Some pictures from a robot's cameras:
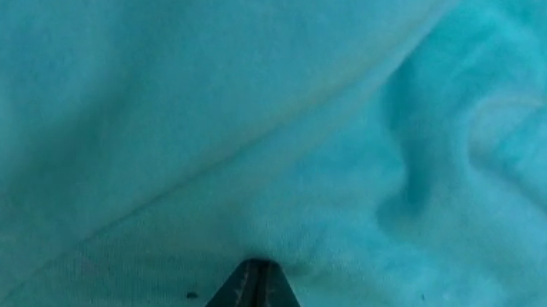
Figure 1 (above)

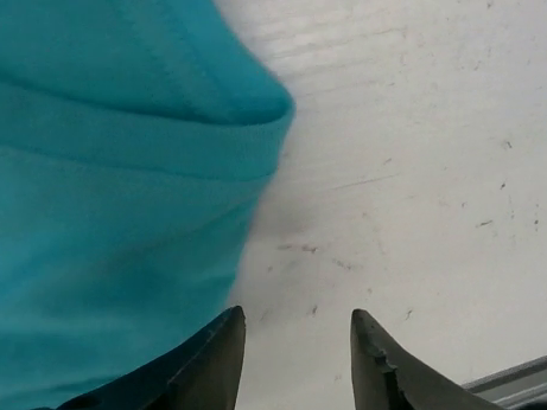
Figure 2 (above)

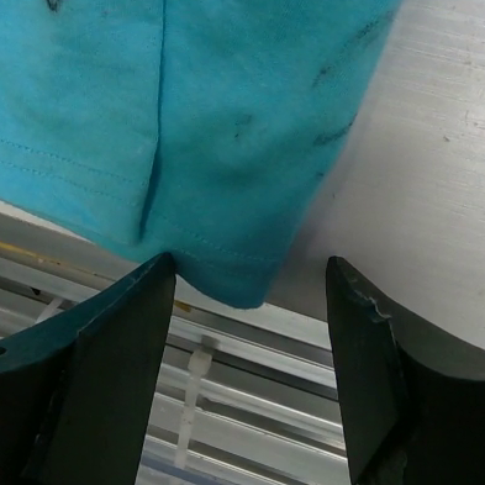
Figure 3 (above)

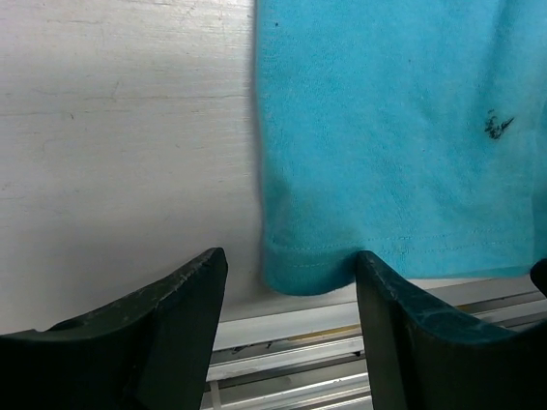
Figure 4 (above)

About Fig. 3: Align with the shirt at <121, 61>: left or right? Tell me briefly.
Left, I think.
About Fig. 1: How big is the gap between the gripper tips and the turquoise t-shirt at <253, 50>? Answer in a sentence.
Distance is 60 mm.
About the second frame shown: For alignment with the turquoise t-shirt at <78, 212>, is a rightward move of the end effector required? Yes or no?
no
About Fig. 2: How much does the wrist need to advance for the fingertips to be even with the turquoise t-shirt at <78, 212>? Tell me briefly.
Roughly 17 mm.
